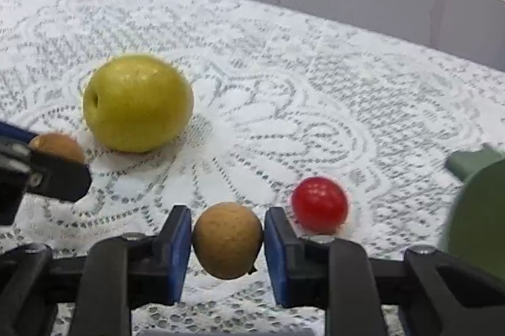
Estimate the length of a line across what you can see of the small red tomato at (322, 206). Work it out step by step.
Physical span: about 3.2 cm
Endpoints: (290, 206), (349, 206)
Apparent span = 349 - 290 = 59 px
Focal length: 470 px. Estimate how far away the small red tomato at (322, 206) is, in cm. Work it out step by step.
Depth = focal length * physical span / apparent span = 470 * 3.2 / 59 = 25.5 cm
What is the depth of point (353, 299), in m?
0.073
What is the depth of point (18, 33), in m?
0.405
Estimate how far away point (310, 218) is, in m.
0.238
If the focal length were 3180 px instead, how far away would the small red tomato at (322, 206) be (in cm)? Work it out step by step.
Depth = focal length * physical span / apparent span = 3180 * 3.2 / 59 = 172.5 cm
